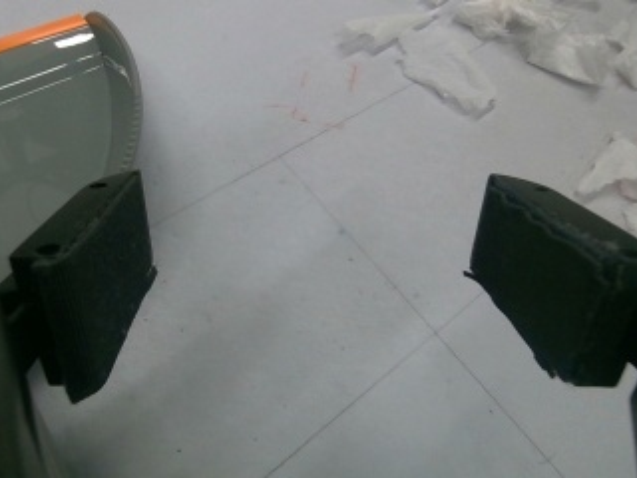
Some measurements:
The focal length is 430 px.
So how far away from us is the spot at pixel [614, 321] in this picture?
7.6 centimeters
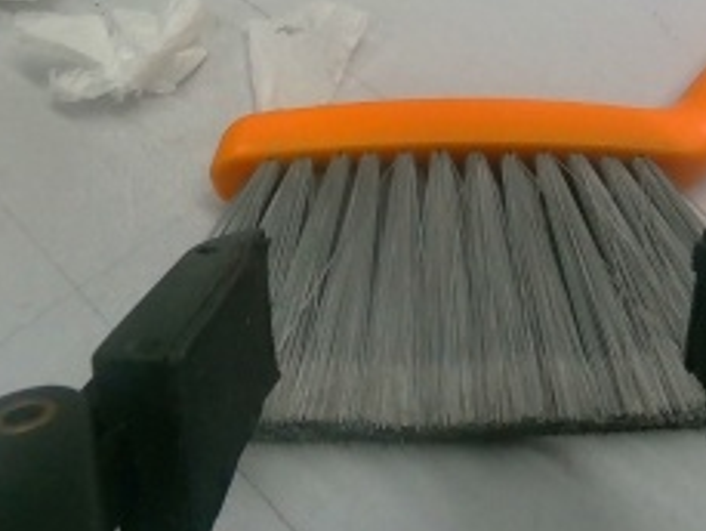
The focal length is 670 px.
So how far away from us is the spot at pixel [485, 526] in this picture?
12.6 centimeters
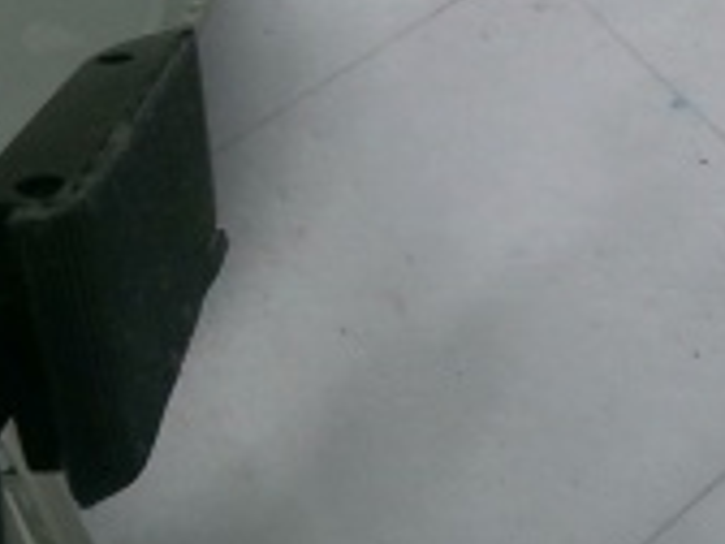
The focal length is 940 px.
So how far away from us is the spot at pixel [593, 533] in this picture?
13.4 centimeters
